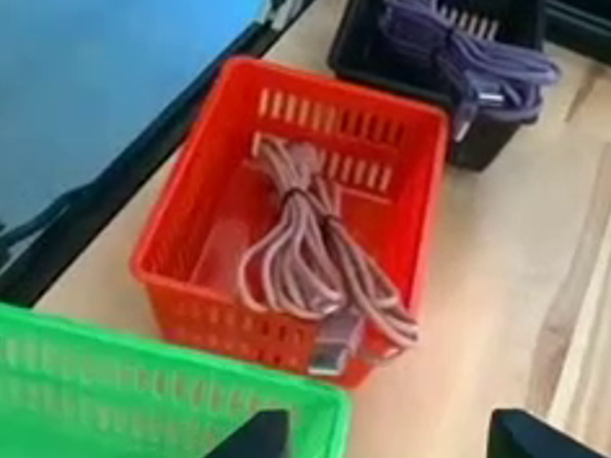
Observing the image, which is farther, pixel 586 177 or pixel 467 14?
pixel 467 14

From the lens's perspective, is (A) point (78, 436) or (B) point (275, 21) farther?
(B) point (275, 21)

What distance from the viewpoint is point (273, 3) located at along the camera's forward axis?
0.560m

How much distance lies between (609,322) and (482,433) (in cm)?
10.5

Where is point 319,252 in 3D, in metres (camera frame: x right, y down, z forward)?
(0.006, 0.010, 0.343)

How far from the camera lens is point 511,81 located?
41.5 cm

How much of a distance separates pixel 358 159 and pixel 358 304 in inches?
6.05

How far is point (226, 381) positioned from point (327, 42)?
30.6cm

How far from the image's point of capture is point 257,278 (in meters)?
0.324

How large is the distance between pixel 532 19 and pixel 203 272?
262 millimetres

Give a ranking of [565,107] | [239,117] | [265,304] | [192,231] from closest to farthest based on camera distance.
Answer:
1. [265,304]
2. [192,231]
3. [239,117]
4. [565,107]

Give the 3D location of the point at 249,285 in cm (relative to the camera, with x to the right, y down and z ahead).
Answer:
(-2.1, 2.2, 32.1)

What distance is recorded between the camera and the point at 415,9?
512mm

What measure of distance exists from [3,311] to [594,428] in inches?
10.25

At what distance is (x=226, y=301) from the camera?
322 millimetres

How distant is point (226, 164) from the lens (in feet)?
1.423

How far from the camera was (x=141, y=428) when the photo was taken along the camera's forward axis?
327 millimetres

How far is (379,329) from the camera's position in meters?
0.300

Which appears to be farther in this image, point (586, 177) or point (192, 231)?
point (586, 177)

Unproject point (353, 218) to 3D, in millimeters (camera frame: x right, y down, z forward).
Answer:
(26, -5, 446)

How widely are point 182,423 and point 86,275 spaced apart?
106mm

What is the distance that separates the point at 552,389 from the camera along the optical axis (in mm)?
390

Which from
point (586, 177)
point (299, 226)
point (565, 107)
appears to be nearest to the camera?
point (299, 226)
